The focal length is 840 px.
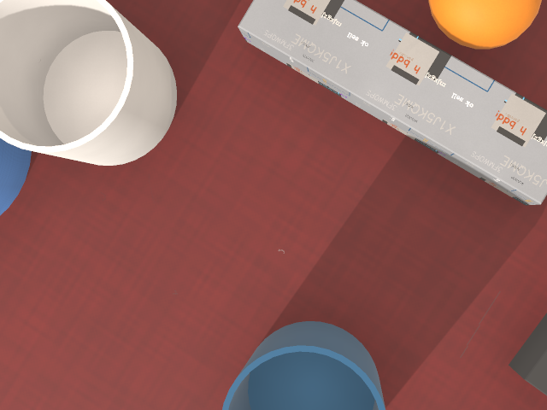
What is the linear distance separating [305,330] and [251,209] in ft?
0.28

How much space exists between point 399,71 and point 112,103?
17.4 centimetres

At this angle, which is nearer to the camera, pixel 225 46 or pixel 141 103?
pixel 141 103

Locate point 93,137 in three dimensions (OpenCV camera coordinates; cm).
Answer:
(-8.7, -3.2, 40.5)

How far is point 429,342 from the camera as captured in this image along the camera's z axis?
0.49m

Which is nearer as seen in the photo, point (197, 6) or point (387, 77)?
point (387, 77)

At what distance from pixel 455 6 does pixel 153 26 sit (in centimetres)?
18.2

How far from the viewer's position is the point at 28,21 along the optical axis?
44.8cm

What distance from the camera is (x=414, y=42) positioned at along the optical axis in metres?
0.46

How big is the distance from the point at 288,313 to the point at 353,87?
0.14 meters

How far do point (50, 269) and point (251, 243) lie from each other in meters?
0.12

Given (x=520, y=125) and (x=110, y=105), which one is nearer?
(x=520, y=125)

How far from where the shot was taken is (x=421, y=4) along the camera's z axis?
1.628ft

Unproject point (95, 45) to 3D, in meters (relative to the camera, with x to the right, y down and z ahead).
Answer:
(-0.108, -0.097, 0.509)

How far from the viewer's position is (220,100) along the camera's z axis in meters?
0.51

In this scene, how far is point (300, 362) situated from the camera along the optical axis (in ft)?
1.62

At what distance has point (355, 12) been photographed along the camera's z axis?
0.46 m

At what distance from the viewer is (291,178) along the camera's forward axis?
0.50 m

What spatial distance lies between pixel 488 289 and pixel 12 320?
288 mm

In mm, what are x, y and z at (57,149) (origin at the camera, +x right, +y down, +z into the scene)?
(-105, -27, 407)

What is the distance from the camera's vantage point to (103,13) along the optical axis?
45.5 centimetres
